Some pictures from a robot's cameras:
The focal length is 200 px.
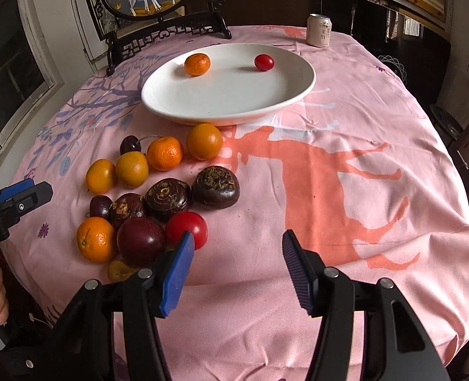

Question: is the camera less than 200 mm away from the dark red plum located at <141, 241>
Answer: yes

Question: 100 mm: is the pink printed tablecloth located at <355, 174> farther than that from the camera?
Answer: yes

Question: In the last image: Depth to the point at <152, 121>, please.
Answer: around 251 mm

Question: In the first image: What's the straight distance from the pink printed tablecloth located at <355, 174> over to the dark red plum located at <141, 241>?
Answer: around 198 mm

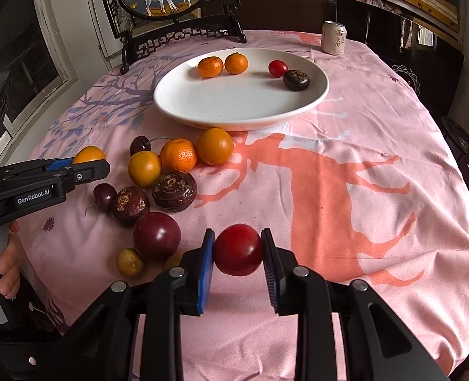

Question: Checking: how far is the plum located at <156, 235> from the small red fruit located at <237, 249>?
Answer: around 65 mm

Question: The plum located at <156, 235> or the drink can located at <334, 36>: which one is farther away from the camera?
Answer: the drink can

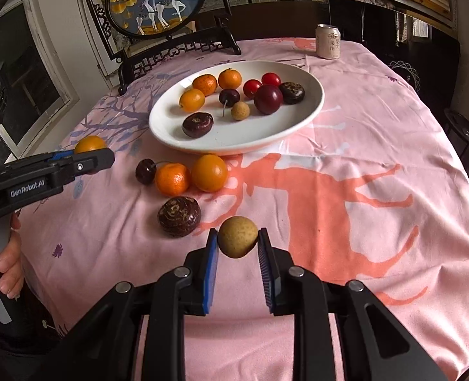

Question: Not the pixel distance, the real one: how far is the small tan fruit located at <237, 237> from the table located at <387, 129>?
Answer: around 250 mm

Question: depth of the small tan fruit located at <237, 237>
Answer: around 110 mm

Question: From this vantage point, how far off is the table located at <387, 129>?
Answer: around 201 mm

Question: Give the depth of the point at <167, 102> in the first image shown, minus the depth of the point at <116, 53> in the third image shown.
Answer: -181 mm

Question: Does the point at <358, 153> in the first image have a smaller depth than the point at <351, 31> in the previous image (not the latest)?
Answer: yes

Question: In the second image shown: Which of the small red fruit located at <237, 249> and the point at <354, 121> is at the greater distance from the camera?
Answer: the point at <354, 121>

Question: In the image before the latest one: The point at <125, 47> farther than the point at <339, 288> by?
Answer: around 355 mm

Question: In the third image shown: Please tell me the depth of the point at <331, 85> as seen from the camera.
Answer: around 284 mm

